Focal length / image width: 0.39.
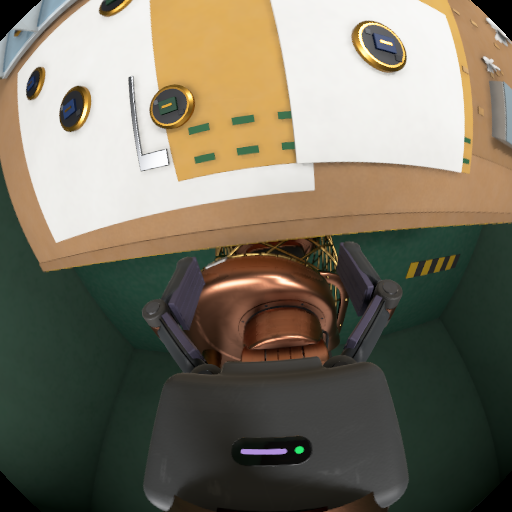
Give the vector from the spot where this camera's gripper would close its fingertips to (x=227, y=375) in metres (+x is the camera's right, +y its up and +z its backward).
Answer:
(-0.017, -0.032, 0.082)

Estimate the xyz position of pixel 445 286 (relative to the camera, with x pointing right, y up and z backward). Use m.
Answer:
(2.007, -0.323, -1.442)

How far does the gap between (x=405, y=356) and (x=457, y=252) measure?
3.902ft

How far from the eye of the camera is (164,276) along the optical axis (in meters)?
1.387

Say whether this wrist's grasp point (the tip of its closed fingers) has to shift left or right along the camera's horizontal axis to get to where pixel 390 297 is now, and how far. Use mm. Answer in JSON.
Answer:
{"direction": "right", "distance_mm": 55}

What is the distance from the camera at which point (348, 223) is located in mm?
352

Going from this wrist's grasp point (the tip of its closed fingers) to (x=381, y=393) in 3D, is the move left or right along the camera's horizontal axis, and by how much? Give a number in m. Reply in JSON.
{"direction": "right", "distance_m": 0.025}

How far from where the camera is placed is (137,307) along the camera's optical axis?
161.7 centimetres

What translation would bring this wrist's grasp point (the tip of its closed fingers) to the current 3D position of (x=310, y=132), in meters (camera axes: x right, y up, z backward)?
(0.074, 0.193, -0.122)

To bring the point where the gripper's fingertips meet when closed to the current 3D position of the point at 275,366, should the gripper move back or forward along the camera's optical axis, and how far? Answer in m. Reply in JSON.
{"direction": "back", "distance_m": 0.080}

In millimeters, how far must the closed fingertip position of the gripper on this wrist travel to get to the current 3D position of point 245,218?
234

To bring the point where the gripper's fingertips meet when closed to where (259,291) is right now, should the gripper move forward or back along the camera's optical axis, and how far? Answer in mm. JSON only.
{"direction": "forward", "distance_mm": 202}

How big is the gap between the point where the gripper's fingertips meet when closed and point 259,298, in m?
0.219

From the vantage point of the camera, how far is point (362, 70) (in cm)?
18.7

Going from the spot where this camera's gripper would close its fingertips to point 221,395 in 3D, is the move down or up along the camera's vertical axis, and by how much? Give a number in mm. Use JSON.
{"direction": "down", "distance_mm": 33}

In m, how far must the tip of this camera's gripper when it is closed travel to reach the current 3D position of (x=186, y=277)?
0.055

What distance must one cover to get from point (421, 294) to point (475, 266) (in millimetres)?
742

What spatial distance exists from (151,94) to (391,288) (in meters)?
0.395

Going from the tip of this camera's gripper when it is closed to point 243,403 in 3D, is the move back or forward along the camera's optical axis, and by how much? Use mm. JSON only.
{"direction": "back", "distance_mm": 93}

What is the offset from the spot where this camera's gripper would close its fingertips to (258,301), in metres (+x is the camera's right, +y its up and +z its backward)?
(-0.004, -0.075, -0.212)
